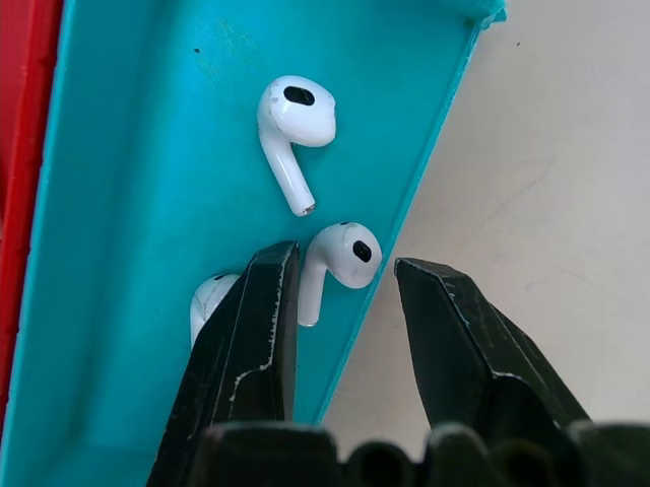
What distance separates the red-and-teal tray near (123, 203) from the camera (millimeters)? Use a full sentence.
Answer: The red-and-teal tray near (123, 203) is at a depth of 94 millimeters.
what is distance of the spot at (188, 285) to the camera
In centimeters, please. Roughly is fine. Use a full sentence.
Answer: From the viewpoint of this photo, the spot at (188, 285) is 10 centimeters away.
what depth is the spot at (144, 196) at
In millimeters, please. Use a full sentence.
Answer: The range from the camera to the spot at (144, 196) is 96 millimeters.
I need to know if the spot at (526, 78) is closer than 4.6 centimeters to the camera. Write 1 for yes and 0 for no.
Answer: 0
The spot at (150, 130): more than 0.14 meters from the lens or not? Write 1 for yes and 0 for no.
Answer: 0
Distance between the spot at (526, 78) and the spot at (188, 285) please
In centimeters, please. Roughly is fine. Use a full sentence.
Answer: The spot at (526, 78) and the spot at (188, 285) sit about 10 centimeters from each other.
